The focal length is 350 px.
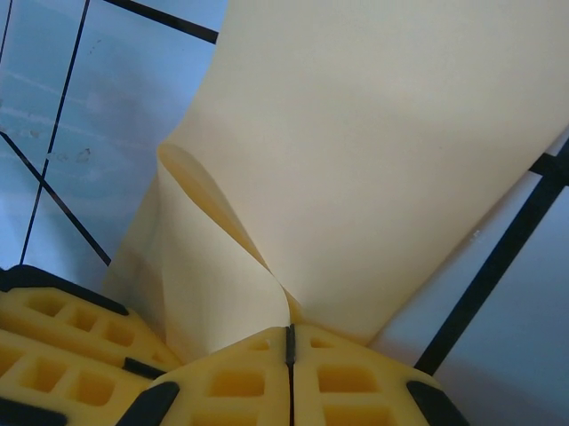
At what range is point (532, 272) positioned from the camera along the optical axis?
0.066 metres

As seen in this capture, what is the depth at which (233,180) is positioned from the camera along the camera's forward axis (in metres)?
0.110

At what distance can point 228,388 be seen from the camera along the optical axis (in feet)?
0.237

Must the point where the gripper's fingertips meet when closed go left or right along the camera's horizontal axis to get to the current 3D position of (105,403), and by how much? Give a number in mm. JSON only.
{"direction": "left", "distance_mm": 50}

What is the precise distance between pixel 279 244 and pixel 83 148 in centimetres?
12.1

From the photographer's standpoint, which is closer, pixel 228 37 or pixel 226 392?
pixel 226 392

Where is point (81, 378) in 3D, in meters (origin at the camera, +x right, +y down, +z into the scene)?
(-0.053, 0.042, 0.091)

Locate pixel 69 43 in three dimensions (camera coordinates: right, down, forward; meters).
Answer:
(-0.108, -0.087, 0.175)

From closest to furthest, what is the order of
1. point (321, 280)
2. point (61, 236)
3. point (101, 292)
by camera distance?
1. point (321, 280)
2. point (101, 292)
3. point (61, 236)

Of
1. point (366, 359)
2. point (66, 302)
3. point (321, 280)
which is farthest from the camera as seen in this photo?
point (66, 302)

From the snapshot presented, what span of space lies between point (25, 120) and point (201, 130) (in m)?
0.154

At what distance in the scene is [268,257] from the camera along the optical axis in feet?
0.334

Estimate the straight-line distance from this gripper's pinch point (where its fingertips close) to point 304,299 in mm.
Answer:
13

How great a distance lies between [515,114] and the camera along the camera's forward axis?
6.8 centimetres

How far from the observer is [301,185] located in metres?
0.096

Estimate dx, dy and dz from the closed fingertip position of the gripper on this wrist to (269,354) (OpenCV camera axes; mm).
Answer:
(-5, -5, -19)

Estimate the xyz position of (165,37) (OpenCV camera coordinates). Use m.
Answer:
(-0.044, -0.067, 0.131)

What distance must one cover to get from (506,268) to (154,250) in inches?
4.44

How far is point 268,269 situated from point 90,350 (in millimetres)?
58

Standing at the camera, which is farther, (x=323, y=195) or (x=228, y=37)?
(x=228, y=37)

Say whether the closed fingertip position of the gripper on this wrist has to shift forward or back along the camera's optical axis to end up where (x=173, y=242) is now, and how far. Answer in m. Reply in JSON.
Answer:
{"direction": "forward", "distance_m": 0.030}

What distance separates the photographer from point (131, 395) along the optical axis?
0.092 metres

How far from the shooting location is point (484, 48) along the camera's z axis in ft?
0.234

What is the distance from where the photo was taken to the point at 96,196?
0.158 metres

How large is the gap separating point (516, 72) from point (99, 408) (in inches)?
4.64

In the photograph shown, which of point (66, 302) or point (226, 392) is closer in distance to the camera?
point (226, 392)
